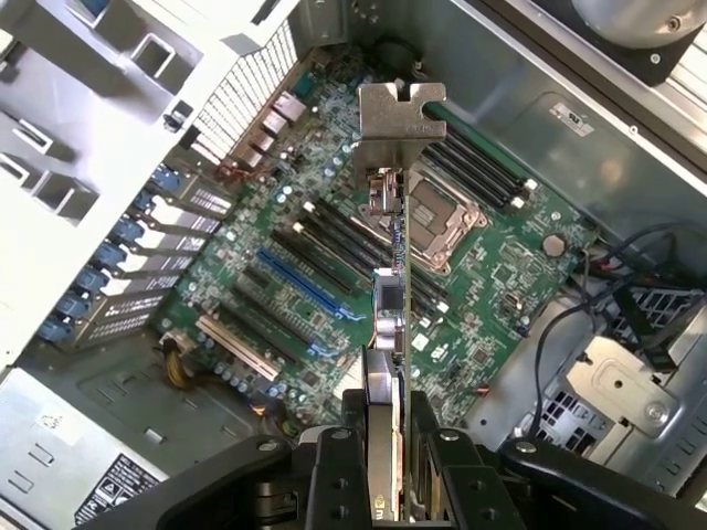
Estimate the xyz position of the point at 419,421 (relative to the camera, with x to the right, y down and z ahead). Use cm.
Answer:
(2.0, 4.6, 13.3)

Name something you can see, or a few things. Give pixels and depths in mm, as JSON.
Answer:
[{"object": "motherboard", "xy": [486, 265], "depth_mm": 401}]

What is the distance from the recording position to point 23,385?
0.253 metres

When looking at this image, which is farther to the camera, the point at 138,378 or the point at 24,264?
the point at 24,264

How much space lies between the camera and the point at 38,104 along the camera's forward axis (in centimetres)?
40.6

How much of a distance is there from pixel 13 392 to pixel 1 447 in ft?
0.110

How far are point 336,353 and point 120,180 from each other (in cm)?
23.1

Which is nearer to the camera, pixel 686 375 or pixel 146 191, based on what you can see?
pixel 146 191

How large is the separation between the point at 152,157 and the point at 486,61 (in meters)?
0.229

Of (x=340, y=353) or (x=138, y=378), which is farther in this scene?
(x=340, y=353)

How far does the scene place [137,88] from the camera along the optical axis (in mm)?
408

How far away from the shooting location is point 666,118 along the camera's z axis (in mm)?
422

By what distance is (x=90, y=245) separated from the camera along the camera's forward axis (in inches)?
9.81

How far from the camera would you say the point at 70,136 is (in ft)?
1.339

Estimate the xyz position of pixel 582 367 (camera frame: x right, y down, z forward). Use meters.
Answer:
(0.171, 0.073, 0.323)

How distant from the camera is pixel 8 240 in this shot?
1.352 ft

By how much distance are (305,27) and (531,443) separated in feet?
1.015

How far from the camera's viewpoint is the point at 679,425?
1.042 ft
